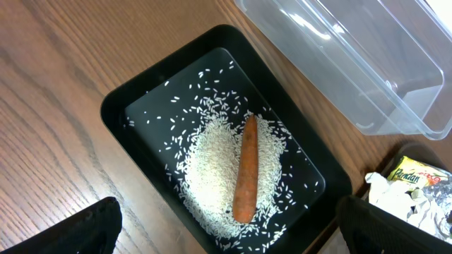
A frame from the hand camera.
Centering the tool tip on the black tray seen at (x=222, y=46) calls for a sideways translation of 0.8 centimetres left.
The along-axis distance from the fingertips to the black tray seen at (x=222, y=46) works out to 25.0 centimetres.
